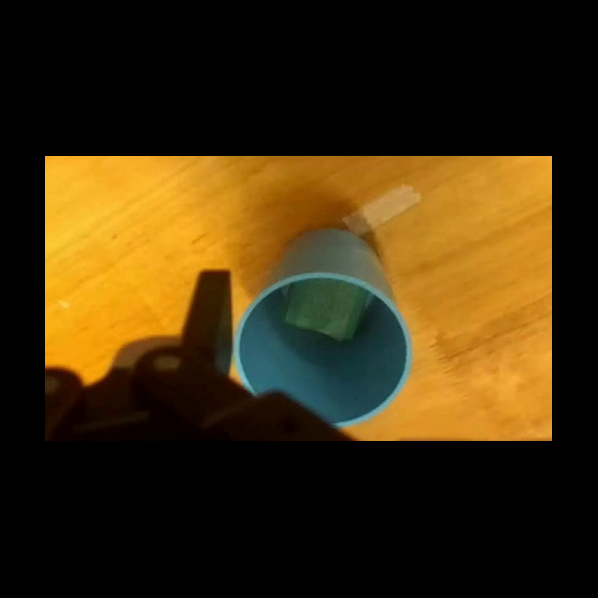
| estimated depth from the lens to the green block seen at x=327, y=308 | 13.6 inches. |
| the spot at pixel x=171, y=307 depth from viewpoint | 15.1 inches. |
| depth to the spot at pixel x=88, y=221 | 14.4 inches. |
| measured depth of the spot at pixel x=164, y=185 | 13.8 inches. |
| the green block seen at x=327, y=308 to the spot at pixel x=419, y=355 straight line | 2.7 inches. |
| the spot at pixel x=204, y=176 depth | 13.6 inches. |
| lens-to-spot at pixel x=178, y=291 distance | 14.9 inches. |
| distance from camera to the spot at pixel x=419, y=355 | 15.0 inches. |
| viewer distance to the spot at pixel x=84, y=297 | 15.2 inches. |
